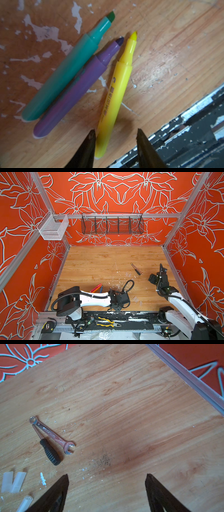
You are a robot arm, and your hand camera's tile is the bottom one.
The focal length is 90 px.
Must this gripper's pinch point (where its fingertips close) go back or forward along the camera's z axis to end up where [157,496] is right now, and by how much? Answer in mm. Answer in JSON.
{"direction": "back", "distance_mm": 19}

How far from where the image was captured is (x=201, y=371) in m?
0.264

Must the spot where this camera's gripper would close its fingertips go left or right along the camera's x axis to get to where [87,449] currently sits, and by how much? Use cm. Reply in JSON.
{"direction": "left", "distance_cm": 4.8}

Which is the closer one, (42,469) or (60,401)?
(42,469)

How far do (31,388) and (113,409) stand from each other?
0.310 metres

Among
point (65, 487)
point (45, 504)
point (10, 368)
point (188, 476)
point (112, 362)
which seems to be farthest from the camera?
point (10, 368)

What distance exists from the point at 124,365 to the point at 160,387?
0.403ft

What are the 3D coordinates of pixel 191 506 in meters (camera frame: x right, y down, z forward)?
(0.117, 0.109, 0.149)

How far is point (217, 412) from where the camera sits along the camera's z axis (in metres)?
0.193

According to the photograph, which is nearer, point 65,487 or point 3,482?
point 65,487

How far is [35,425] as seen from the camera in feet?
0.815

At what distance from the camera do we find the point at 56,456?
19.1 centimetres

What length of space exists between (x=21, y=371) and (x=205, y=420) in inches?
25.37

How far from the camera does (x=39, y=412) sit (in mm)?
266

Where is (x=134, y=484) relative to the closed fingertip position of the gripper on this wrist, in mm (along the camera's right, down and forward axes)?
(46, 43, 73)

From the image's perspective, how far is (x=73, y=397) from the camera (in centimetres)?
26.5

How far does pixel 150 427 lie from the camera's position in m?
0.201

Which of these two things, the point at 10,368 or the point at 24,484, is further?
the point at 10,368

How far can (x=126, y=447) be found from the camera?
0.632ft

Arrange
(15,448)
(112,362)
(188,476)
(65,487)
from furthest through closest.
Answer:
(112,362)
(15,448)
(188,476)
(65,487)

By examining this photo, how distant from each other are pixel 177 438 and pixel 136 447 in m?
0.078

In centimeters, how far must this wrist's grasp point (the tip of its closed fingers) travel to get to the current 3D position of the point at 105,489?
9.5

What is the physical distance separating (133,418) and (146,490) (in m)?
0.140

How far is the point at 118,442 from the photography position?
0.654 ft

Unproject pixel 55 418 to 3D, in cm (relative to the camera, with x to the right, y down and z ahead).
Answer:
(-15.4, -2.3, 24.7)

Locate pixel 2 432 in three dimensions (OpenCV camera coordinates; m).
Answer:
(-0.322, 0.013, 0.260)

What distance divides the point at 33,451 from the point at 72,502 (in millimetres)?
150
